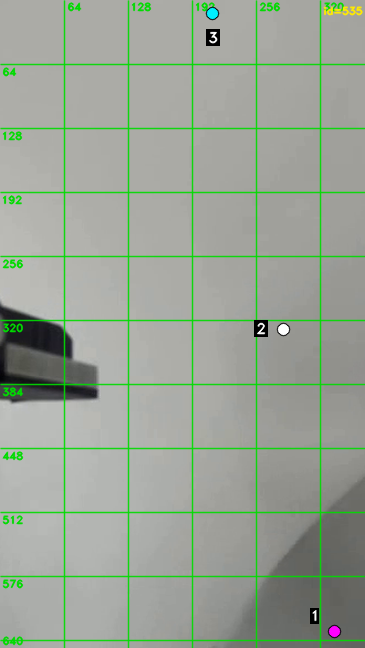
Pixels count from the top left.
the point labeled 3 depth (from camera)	9.5 inches
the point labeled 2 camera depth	7.2 inches
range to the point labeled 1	5.7 inches
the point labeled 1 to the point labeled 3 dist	7.1 inches
